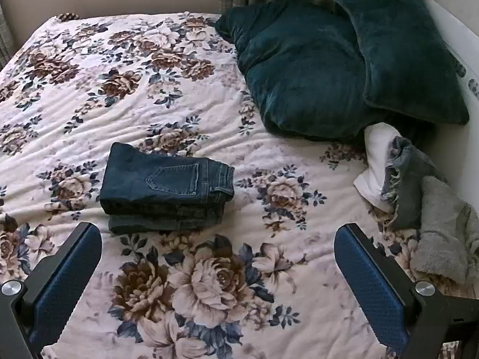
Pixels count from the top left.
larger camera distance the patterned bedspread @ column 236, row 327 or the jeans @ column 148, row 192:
jeans
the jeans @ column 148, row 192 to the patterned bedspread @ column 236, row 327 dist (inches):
14
